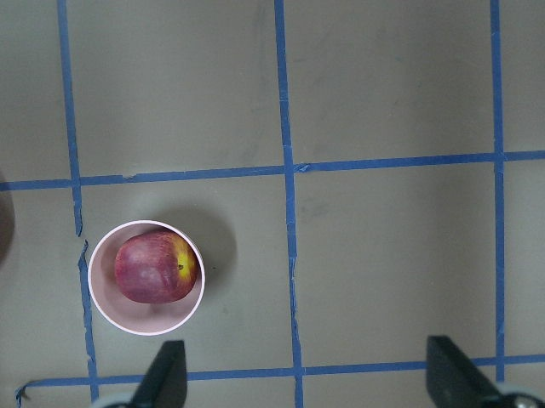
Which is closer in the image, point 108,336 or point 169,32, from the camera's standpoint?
point 169,32

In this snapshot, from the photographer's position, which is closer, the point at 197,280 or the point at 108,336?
the point at 197,280

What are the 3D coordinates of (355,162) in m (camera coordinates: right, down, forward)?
(0.091, -0.048, 0.441)

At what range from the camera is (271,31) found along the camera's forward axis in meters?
0.431

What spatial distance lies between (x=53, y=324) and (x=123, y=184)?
0.185 m

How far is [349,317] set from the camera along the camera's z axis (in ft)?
1.492

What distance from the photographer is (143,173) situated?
0.445 metres

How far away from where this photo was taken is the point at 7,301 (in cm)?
45.8

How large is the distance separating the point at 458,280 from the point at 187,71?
0.385m

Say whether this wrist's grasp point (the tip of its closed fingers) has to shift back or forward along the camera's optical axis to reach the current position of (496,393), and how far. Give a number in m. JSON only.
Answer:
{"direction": "back", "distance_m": 0.047}

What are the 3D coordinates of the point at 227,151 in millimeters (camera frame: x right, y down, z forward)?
(-51, -60, 442)

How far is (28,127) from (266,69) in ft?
0.902

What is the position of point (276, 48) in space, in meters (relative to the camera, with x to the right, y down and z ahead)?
(0.003, -0.173, 0.433)

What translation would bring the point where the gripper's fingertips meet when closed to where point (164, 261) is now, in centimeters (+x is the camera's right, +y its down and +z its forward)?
(-11.8, -0.3, 22.3)

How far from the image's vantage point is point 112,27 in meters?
0.433

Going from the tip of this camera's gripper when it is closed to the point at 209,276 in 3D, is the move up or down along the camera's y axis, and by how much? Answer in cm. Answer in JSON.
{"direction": "down", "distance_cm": 2.4}

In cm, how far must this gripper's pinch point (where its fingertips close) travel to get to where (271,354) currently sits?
32.2

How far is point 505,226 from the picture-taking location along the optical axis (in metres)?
0.444

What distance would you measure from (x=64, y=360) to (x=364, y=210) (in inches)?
15.40

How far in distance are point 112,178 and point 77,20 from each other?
0.579 ft

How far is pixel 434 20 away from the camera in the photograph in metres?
0.428

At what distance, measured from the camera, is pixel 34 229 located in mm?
451

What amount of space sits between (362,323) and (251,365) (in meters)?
0.138

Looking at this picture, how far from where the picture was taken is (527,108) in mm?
434
